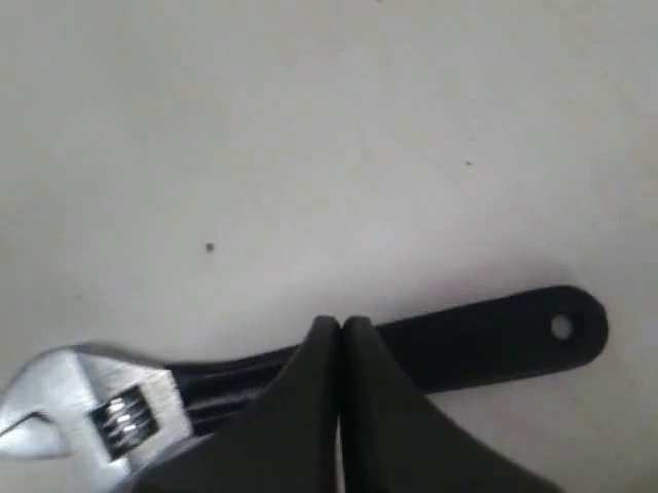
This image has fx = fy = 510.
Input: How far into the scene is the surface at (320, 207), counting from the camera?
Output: 181 millimetres
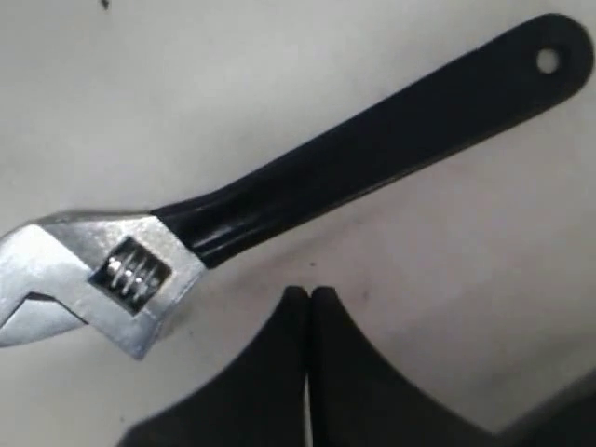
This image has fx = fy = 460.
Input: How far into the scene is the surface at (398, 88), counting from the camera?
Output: 144 millimetres
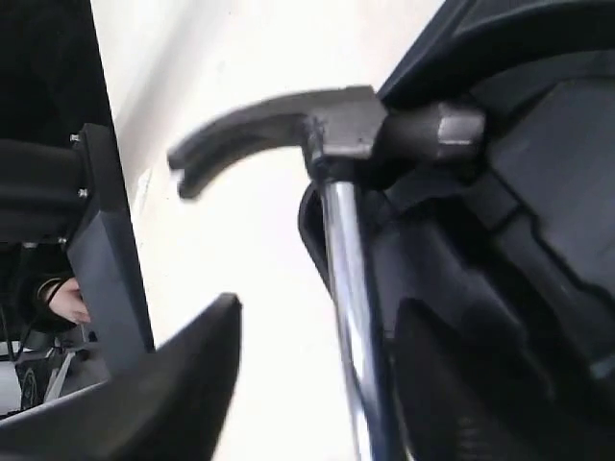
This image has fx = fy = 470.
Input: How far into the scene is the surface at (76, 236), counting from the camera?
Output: 488 millimetres
